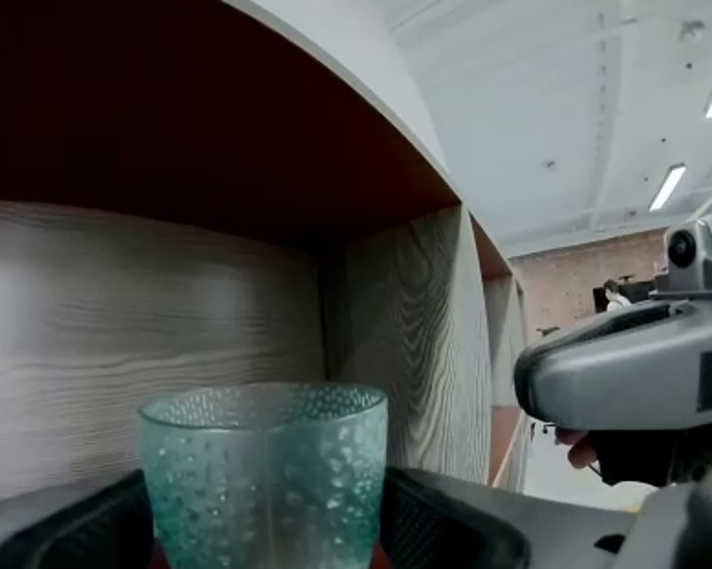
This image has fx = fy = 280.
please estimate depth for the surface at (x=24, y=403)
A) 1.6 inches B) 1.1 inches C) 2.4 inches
C) 2.4 inches

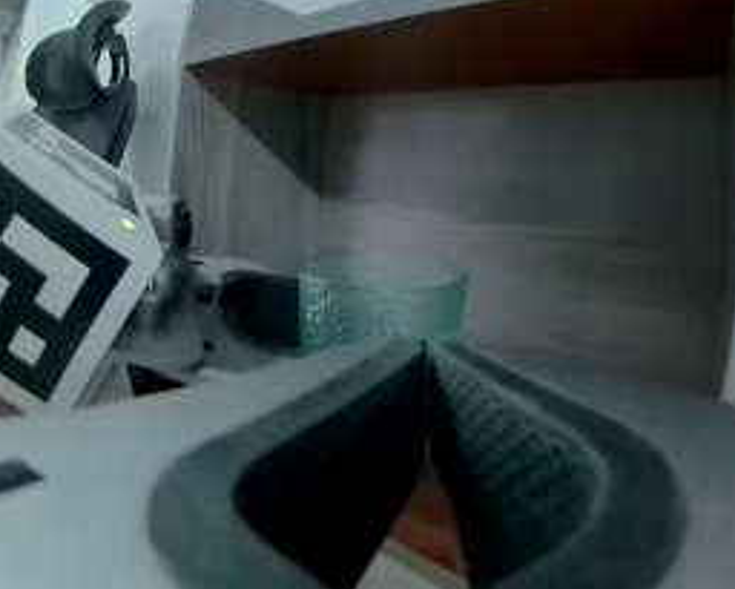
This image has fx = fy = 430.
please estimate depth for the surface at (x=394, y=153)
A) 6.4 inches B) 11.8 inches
B) 11.8 inches

